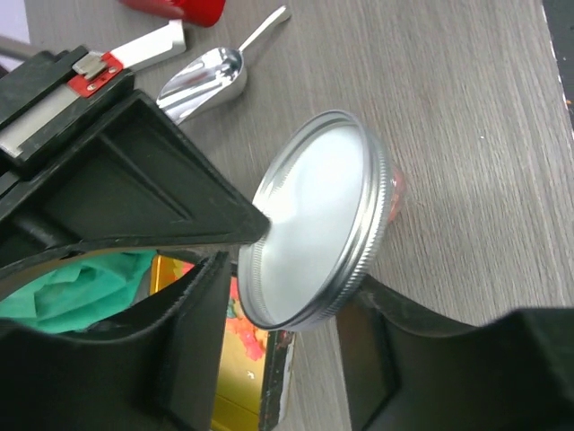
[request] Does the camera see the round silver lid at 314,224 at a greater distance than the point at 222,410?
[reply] Nope
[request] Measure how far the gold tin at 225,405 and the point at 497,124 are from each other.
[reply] Around 406 mm
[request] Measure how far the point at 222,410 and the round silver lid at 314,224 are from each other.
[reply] Around 352 mm
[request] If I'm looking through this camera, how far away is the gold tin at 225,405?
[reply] Around 414 mm
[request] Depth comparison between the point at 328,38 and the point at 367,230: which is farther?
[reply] The point at 328,38
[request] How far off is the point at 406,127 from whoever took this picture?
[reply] Around 314 mm
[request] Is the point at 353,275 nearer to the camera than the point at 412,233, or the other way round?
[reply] The point at 353,275
